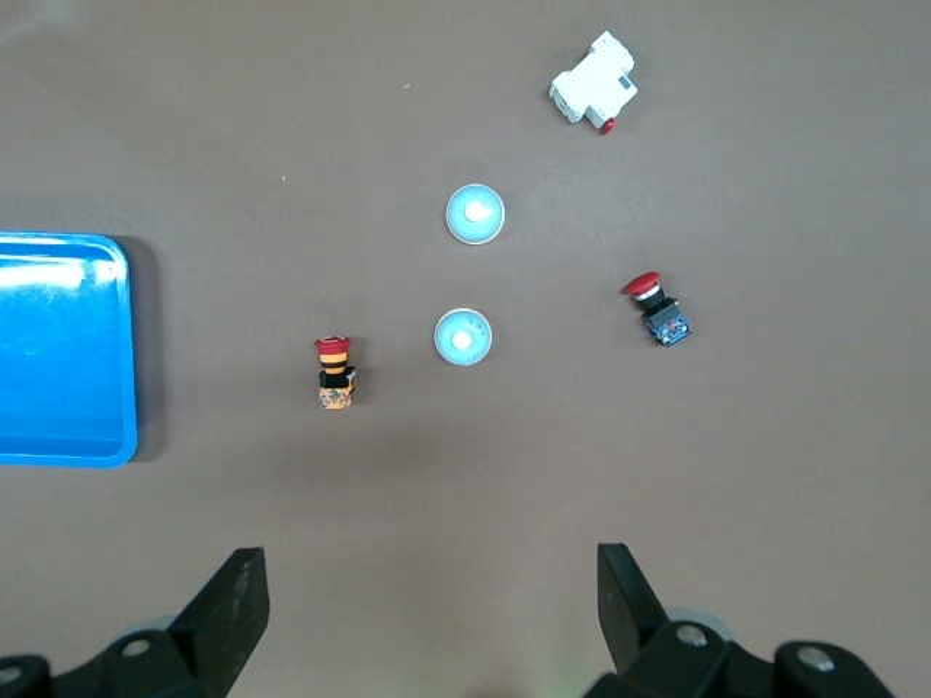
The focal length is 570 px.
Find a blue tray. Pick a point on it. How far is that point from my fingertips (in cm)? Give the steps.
Where the fingertips would meet: at (431, 556), depth ≈ 16.4 cm
Blue tray: at (66, 319), depth ≈ 64.4 cm
Forward = object depth − fingertip depth = 64.4 − 16.4 = 48.0 cm
Right of the fingertips ≈ -45.4 cm
Down from the fingertips ≈ -9.7 cm
Total distance = √(forward² + right² + down²) = √(48.0² + (-45.4)² + (-9.7)²) = 66.8 cm
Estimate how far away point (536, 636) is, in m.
0.693
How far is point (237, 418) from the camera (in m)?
0.660
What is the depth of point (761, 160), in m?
0.602
